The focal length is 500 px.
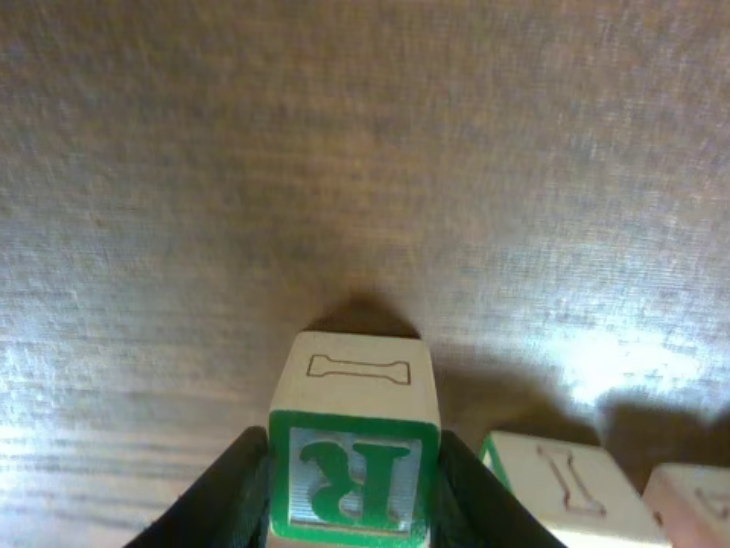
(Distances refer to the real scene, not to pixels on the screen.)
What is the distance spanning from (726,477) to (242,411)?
0.121 m

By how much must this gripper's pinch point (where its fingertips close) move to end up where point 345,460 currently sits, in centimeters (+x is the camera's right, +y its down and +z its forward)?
(0.0, -0.2, -1.0)

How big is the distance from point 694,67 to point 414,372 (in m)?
0.079

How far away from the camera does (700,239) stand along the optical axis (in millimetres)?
107

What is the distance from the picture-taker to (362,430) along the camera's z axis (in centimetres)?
8.4

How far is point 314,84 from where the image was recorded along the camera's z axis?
0.311ft

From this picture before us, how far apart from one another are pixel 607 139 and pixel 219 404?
103mm

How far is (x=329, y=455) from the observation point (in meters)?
0.085

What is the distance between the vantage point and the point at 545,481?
0.355 ft

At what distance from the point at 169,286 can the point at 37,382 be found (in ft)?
0.141

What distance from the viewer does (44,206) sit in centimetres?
10.1

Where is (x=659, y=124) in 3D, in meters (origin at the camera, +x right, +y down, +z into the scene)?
(0.058, -0.030, 0.099)

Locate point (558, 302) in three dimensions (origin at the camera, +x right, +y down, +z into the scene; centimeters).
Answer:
(4.3, 0.6, 11.1)

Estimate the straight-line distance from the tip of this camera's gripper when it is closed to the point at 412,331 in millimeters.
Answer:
32

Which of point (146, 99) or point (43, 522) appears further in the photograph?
point (43, 522)

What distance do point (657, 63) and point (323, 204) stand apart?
70 millimetres

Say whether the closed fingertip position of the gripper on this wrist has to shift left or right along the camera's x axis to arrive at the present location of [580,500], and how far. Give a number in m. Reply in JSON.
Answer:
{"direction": "right", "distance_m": 0.049}

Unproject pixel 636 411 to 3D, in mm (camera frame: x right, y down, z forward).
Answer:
(66, 33, 121)

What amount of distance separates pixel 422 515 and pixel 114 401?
78mm

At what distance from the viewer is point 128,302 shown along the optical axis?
10.8 cm

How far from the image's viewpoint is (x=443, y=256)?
107 millimetres

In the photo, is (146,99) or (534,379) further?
(534,379)

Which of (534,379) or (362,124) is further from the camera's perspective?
(534,379)

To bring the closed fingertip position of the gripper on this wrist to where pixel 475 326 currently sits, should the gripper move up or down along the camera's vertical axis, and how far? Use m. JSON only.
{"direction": "up", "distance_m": 0.023}

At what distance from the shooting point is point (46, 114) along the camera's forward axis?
0.311 feet
